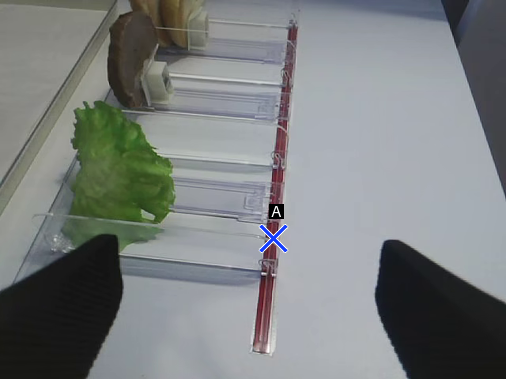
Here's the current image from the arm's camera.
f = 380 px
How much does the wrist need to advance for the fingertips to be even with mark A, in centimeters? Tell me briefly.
I'd say 18.7 cm.
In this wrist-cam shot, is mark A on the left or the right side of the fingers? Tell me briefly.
Right, judging by the image.
